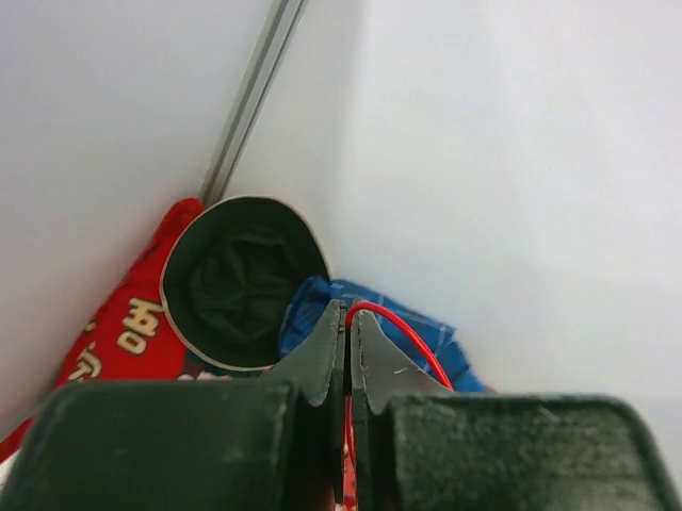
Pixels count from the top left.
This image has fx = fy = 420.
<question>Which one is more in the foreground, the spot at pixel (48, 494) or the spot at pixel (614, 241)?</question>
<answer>the spot at pixel (48, 494)</answer>
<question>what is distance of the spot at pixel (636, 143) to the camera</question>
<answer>490 millimetres</answer>
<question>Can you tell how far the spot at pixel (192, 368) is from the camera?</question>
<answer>587 millimetres</answer>
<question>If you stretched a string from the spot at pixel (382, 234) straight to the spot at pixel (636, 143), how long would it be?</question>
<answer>344 millimetres</answer>
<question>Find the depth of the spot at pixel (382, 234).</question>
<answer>643 millimetres</answer>
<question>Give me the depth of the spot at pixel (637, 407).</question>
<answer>618 millimetres</answer>
